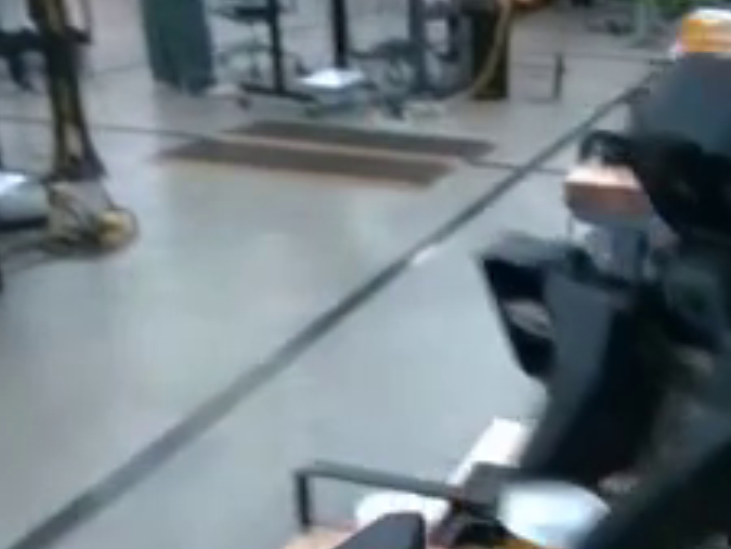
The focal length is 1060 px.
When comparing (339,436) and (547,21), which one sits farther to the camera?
(547,21)

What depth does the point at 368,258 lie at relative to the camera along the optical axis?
3828 millimetres

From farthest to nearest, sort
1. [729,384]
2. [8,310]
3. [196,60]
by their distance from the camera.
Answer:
1. [196,60]
2. [8,310]
3. [729,384]

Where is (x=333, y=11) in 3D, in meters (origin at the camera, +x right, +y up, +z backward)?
(-0.140, 1.375, -5.838)

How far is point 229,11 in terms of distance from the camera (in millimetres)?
5856

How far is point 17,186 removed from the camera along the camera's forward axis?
4.11 metres

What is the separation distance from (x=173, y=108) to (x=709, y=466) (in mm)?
5685

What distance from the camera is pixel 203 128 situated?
18.132 ft

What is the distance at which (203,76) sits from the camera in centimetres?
578.2

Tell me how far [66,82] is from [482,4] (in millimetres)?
2223

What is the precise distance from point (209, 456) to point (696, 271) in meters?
2.36

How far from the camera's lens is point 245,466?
2505mm

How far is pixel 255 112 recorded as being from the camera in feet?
18.90

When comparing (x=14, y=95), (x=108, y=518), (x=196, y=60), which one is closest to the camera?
(x=108, y=518)

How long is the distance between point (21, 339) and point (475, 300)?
4.466 ft

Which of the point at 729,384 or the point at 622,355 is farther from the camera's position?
the point at 622,355

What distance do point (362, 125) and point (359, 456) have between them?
319.2cm

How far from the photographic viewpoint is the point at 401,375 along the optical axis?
291.2cm

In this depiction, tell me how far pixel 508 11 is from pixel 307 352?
3042mm

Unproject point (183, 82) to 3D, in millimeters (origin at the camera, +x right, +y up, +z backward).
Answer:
(-910, 981, -5861)

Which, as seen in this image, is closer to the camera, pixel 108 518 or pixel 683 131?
pixel 683 131

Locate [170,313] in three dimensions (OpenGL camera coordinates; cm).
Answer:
(-58.7, -13.0, -342.8)

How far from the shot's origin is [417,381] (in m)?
2.86
